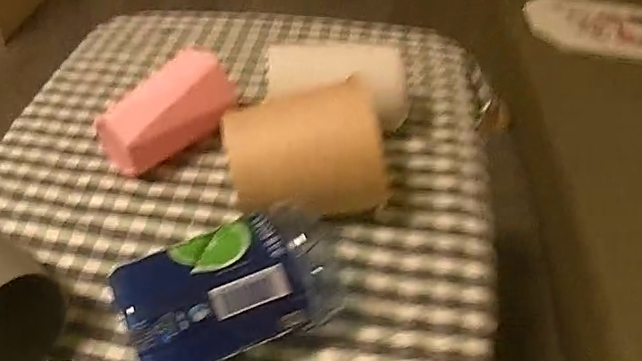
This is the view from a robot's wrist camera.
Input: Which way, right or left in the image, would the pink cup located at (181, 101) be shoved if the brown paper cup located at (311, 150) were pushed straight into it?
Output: Left
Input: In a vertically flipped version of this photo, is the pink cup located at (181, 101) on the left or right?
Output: Left
